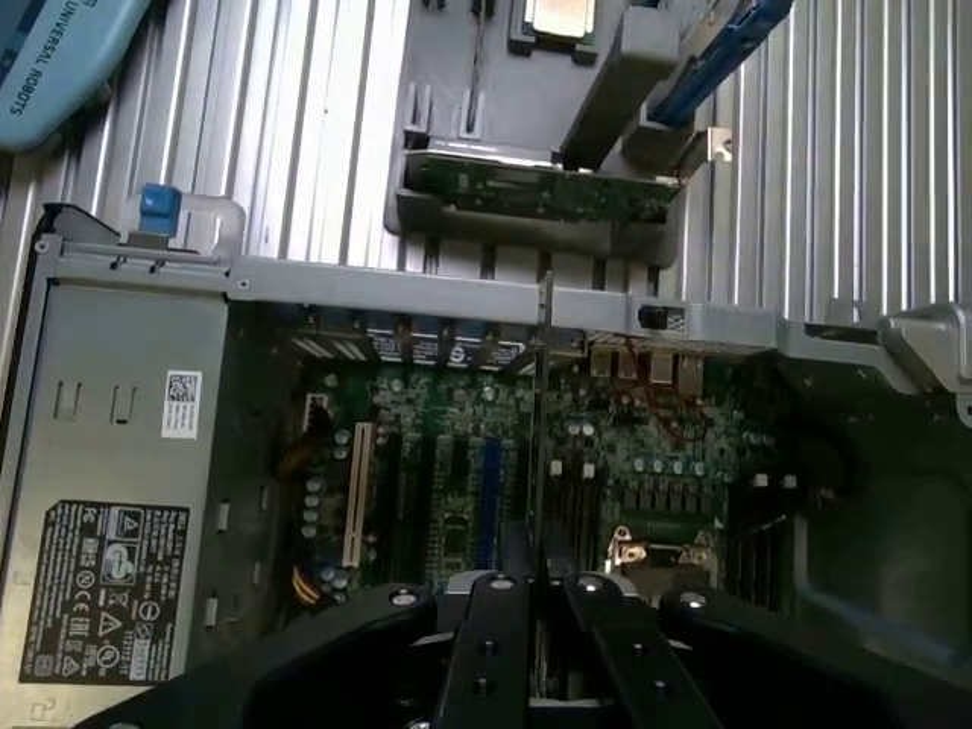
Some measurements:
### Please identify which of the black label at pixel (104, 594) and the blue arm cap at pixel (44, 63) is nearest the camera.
black label

